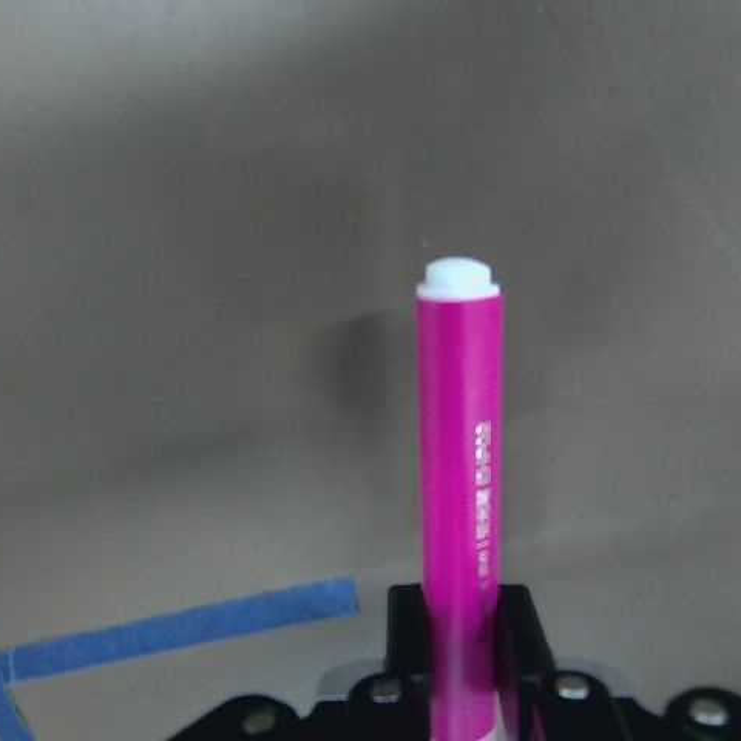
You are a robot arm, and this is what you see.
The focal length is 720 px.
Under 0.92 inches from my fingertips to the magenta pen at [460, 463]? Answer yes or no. no
